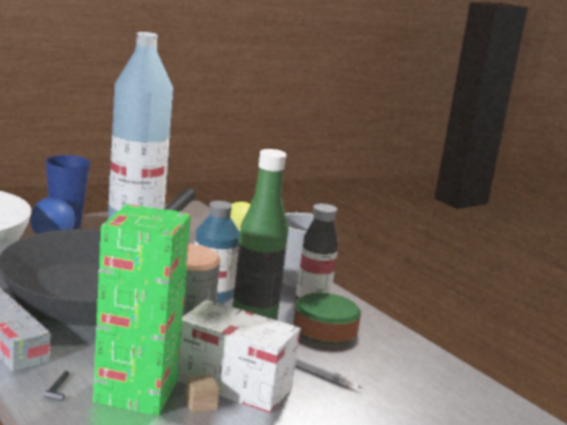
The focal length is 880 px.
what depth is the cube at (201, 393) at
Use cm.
92.1

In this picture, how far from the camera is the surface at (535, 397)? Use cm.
259.9

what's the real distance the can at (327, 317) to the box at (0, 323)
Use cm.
39.4

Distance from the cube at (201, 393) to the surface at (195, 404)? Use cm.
1.4

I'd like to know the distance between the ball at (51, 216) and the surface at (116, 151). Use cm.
14.3

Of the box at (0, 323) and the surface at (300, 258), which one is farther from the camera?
surface at (300, 258)

